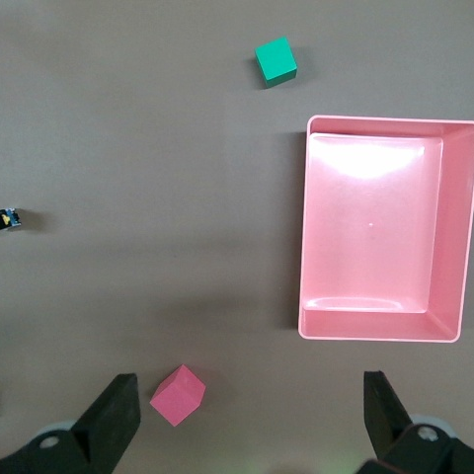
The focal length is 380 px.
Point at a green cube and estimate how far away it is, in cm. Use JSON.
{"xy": [276, 58], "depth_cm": 56.3}
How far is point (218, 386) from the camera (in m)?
0.691
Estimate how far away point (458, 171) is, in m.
0.580
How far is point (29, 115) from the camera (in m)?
0.620
